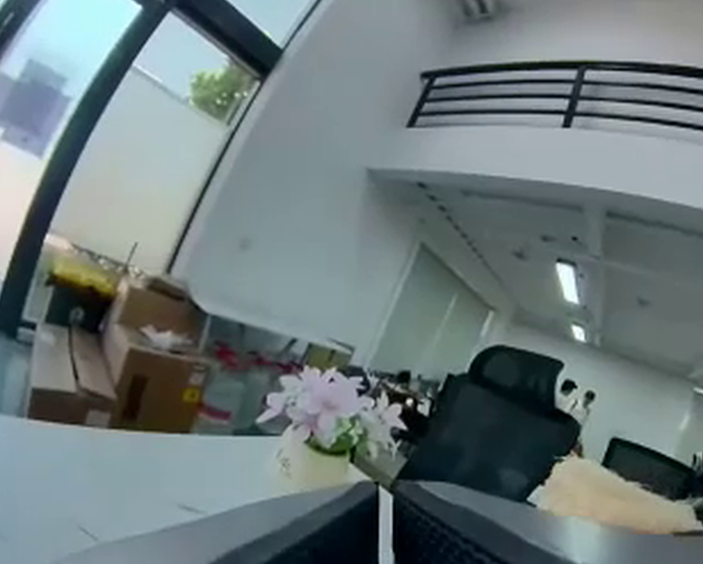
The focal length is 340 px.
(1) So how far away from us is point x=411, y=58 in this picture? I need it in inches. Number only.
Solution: 127.6
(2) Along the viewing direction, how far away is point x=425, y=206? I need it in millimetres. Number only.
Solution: 3886
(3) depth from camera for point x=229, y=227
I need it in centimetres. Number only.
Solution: 247.1
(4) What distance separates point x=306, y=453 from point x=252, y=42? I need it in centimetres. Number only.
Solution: 297.1
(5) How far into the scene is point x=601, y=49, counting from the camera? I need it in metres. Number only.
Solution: 2.294
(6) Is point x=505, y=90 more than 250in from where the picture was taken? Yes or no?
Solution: no
